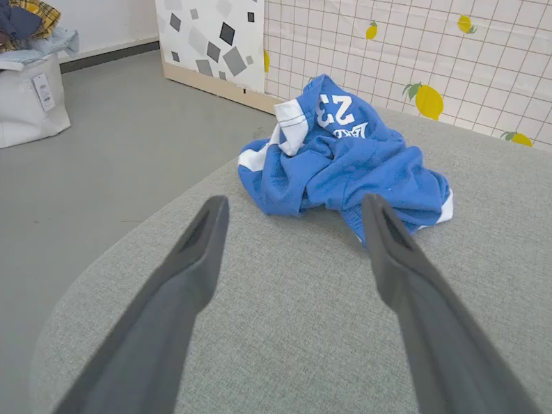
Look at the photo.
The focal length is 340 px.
point (266, 325) depth from viewpoint (metres) = 0.237
point (496, 158) z-depth (metres) = 0.396
measured depth of point (404, 21) (metres) = 0.853
depth reading for point (125, 348) (metres) = 0.064
point (2, 173) distance from viewpoint (metres) = 0.978
point (150, 62) observed depth (metres) = 1.702
camera range to point (150, 78) (metres) = 1.543
point-to-point distance point (125, 348)–point (496, 158) (metres) = 0.450
